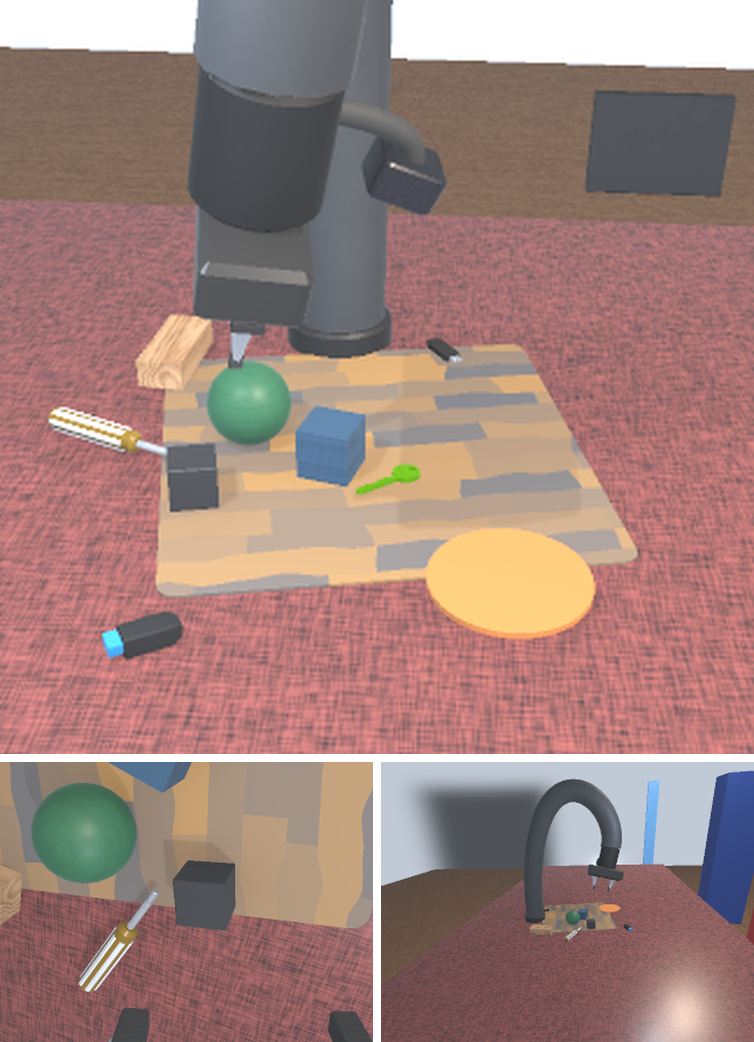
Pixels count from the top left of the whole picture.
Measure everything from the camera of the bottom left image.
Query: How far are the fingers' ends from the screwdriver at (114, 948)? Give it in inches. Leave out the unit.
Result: 7.5
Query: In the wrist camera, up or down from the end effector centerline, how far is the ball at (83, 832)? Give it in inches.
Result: 1.3 up
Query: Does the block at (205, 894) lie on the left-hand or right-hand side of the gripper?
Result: left
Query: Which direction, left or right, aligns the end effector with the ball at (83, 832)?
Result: left
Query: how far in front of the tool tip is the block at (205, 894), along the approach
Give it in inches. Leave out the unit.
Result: 4.7
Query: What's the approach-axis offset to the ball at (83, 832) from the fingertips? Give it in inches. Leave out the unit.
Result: 4.2
